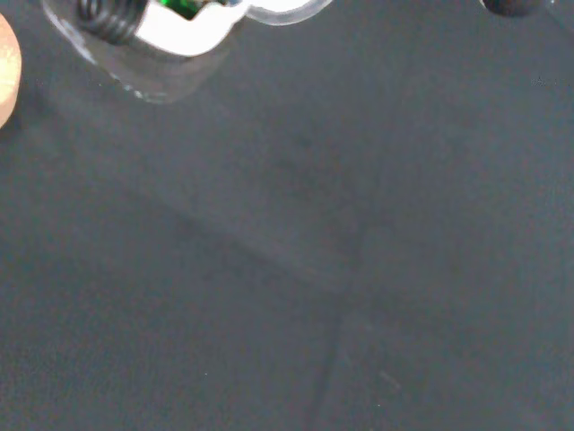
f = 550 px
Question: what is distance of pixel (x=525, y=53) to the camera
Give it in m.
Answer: Roughly 0.555 m.

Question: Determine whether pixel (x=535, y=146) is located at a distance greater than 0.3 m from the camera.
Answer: Yes.

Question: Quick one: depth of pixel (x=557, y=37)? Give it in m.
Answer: Roughly 0.595 m.

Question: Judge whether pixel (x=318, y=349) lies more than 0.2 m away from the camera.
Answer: Yes.

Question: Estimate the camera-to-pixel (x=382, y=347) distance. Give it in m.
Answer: Roughly 0.373 m.

